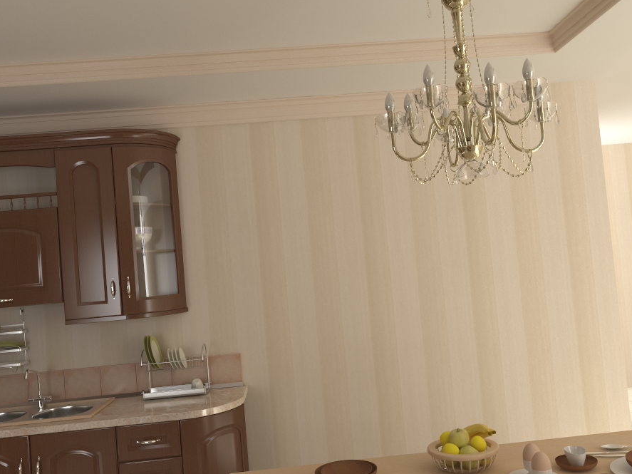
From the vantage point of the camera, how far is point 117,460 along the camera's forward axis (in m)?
3.07

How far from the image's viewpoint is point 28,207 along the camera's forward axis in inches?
145

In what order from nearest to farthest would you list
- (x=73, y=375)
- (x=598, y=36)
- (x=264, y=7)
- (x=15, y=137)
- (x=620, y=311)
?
(x=264, y=7), (x=598, y=36), (x=15, y=137), (x=73, y=375), (x=620, y=311)

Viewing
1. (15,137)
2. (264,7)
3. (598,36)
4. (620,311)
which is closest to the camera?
(264,7)

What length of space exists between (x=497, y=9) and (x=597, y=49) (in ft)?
2.46

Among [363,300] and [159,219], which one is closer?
[159,219]

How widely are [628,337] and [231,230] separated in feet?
15.3

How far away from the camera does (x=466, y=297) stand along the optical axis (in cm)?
379

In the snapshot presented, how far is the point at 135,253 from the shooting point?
11.2ft

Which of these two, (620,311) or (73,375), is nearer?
(73,375)

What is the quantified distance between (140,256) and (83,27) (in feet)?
4.01

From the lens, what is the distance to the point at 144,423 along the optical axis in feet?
10.1

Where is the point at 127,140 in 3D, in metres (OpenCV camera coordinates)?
(-1.02, -0.52, 3.45)

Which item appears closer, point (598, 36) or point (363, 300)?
point (598, 36)

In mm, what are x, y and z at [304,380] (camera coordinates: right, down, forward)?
(-67, 846, 3716)

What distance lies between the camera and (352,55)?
3.24 meters

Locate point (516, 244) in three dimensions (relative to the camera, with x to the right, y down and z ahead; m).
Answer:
(1.22, 0.04, 3.82)

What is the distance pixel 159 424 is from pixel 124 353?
0.73 m

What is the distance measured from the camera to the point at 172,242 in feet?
11.8

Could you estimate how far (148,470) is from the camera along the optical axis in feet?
10.1

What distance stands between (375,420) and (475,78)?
209 centimetres

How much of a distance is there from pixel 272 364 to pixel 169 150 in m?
1.37

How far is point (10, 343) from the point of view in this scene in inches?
138
